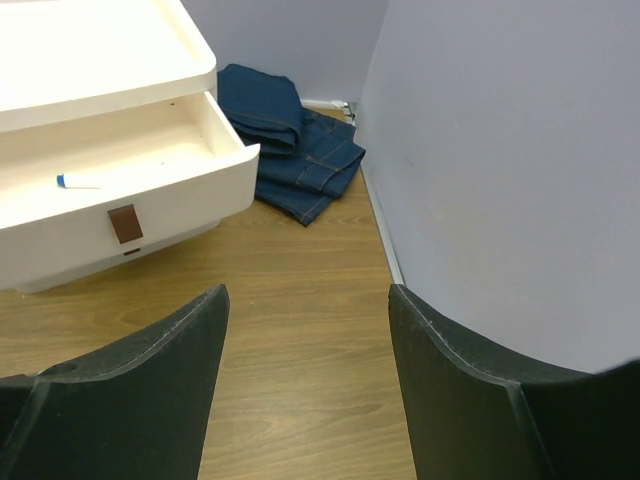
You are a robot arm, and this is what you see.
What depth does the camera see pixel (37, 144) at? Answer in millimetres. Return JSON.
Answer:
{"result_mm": 382}
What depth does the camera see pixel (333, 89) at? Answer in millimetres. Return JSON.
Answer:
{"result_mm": 822}
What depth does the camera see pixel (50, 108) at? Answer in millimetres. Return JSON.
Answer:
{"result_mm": 325}
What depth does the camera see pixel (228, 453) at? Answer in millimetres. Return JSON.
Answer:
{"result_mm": 417}
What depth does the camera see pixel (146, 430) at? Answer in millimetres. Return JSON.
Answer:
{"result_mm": 81}
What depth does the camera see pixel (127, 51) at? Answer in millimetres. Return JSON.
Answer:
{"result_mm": 393}
